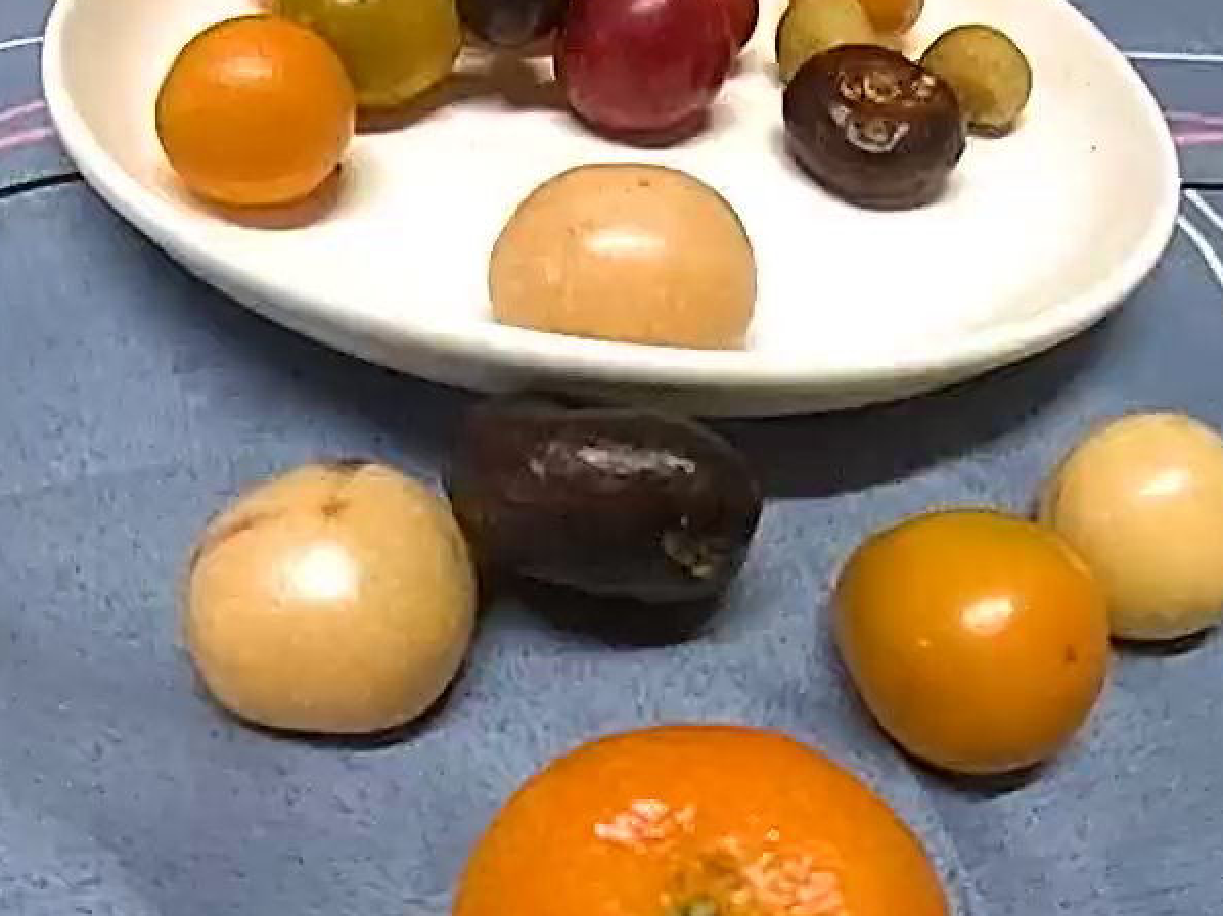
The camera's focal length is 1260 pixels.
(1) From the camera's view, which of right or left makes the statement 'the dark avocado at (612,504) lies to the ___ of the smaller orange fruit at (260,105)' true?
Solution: right
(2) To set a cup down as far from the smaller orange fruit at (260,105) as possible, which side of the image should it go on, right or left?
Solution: right
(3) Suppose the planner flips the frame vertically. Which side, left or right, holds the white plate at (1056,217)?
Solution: right
